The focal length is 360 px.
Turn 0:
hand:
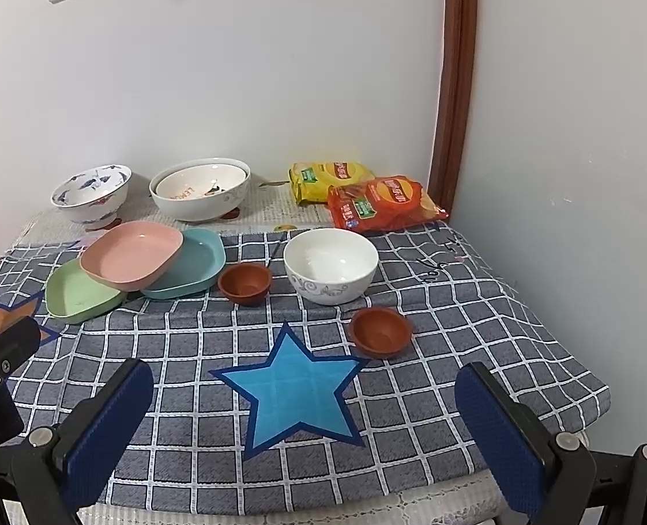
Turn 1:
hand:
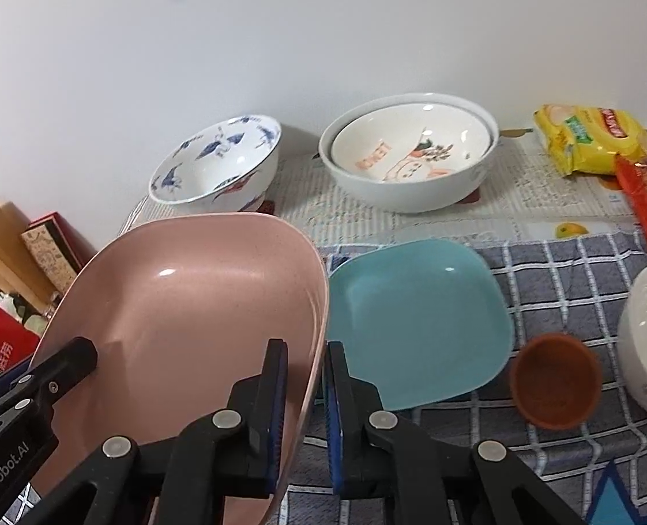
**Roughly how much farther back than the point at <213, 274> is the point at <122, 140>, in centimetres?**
35.1 centimetres.

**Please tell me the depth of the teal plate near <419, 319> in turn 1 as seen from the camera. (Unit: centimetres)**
28.4 centimetres.

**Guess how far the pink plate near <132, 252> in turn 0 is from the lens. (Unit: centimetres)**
48.2 centimetres.

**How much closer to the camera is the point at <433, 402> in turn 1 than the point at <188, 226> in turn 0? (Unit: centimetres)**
38.7 centimetres.

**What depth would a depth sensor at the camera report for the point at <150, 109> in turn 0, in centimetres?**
62.5 centimetres.

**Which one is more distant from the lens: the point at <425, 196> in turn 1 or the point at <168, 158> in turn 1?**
The point at <168, 158> in turn 1.

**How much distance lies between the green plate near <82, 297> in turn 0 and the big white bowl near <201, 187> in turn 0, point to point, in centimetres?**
34.7 centimetres.

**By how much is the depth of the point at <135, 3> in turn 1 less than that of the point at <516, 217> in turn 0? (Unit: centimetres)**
26.1 centimetres.

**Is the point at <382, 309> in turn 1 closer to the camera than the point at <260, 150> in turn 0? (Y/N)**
Y.

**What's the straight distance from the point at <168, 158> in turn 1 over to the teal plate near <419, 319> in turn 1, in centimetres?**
38.4 centimetres.

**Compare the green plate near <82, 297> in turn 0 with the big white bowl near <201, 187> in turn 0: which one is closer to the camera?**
The green plate.

